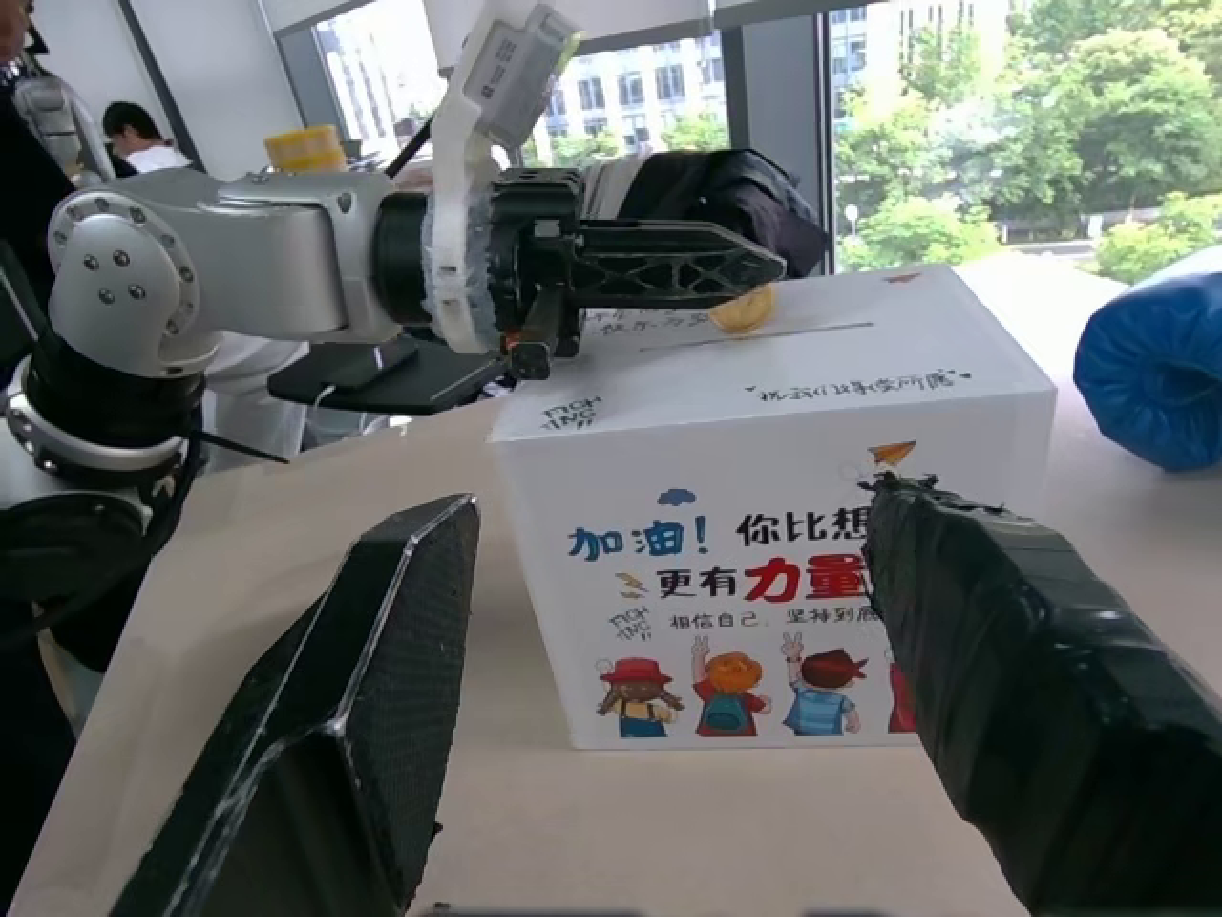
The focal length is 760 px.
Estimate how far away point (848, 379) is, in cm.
22.2
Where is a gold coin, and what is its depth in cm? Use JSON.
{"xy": [741, 306], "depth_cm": 26.6}
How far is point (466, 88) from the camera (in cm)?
23.1
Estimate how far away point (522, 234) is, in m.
0.256
